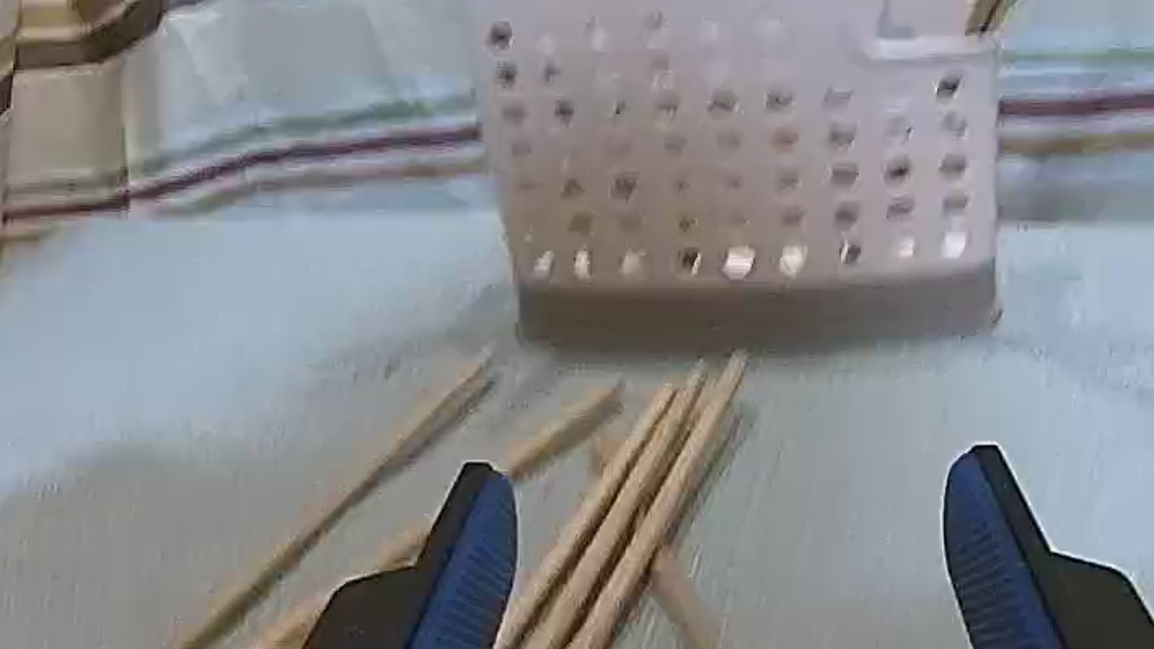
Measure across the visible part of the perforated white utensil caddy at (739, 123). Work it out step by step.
Physical span ≈ 18.1 cm
Endpoints: (484, 136), (997, 110)
Span in the image = √((997 − 484)² + (136 − 110)²) = 514 px
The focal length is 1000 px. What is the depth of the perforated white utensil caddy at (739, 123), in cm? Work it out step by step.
Depth = focal length × physical span ÷ span in the image = 1000 × 18.1 ÷ 514 = 35.2 cm
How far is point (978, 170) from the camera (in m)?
0.336
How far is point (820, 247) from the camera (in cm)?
34.6
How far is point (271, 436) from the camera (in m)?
0.330
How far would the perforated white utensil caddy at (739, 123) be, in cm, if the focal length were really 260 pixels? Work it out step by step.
Depth = focal length × physical span ÷ span in the image = 260 × 18.1 ÷ 514 = 9.2 cm
